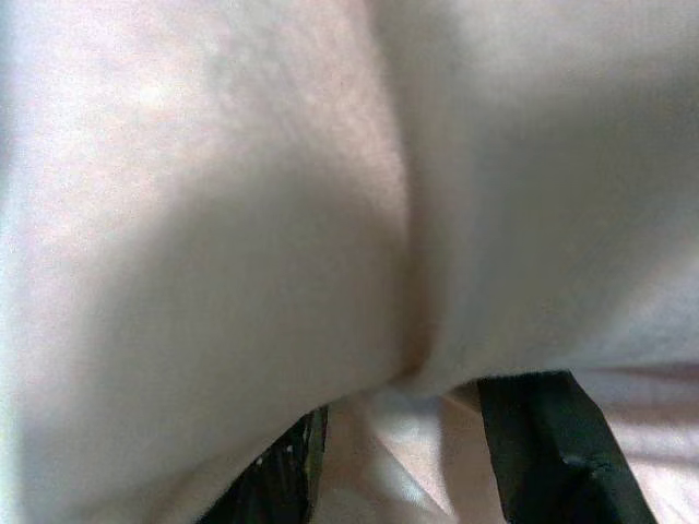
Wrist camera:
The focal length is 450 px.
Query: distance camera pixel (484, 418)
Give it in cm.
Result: Around 7.7 centimeters.
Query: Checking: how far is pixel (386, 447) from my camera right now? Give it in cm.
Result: Around 10.4 centimeters.
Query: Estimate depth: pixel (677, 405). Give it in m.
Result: Around 0.081 meters.
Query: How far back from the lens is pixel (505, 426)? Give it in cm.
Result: Around 7.0 centimeters.
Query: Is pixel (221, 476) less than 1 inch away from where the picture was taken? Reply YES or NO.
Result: NO.
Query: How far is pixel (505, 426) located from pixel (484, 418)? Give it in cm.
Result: Around 0.7 centimeters.
